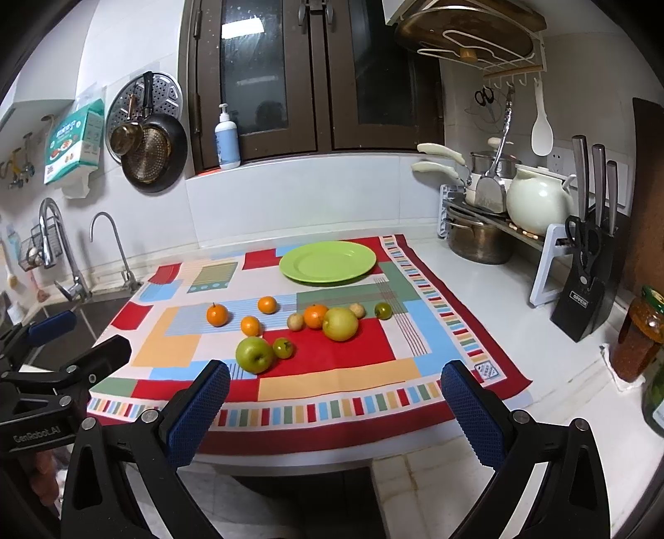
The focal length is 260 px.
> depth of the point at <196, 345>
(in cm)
36.9
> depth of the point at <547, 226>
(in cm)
34.5
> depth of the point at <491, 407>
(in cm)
7.0
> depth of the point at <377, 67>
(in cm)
54.3
